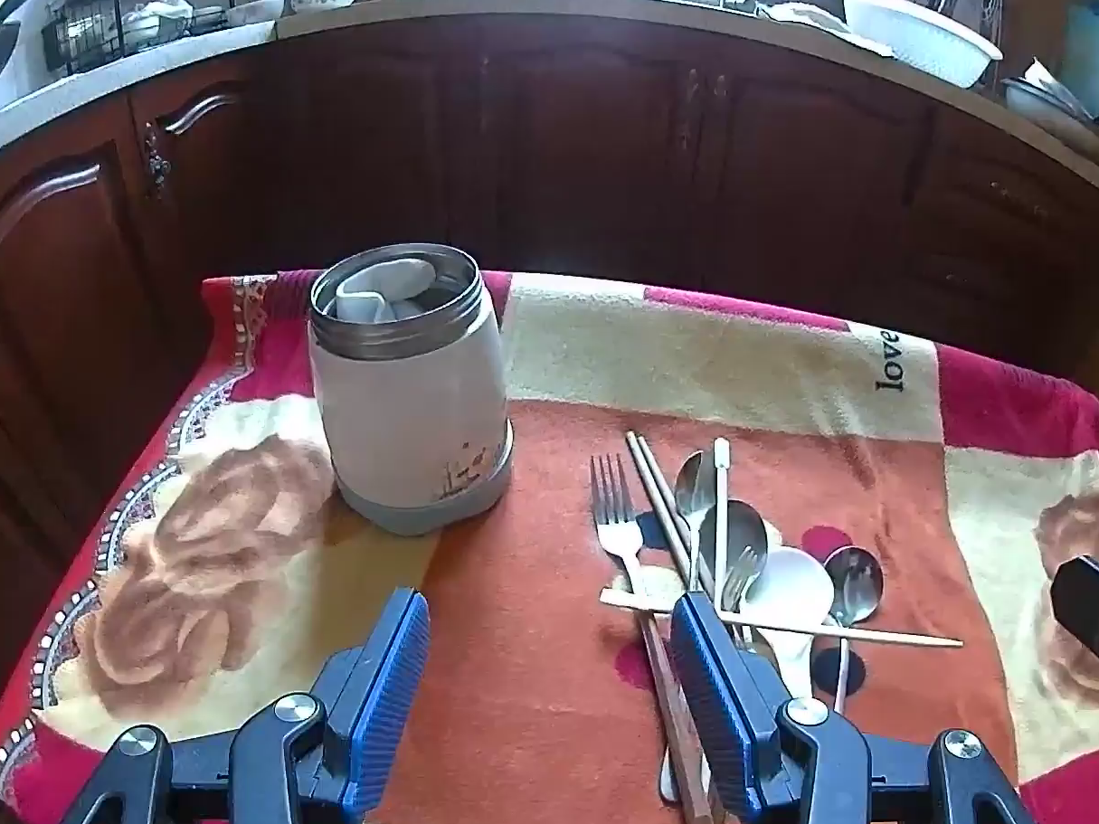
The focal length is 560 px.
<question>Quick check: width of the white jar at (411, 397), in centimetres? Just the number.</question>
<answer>9</answer>
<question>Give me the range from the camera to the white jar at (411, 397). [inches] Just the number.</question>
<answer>9</answer>
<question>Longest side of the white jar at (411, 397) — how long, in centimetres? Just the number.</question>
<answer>15</answer>
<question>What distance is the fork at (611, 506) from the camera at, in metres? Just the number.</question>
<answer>0.32</answer>
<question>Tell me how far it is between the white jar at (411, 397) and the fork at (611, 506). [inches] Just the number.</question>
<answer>5</answer>
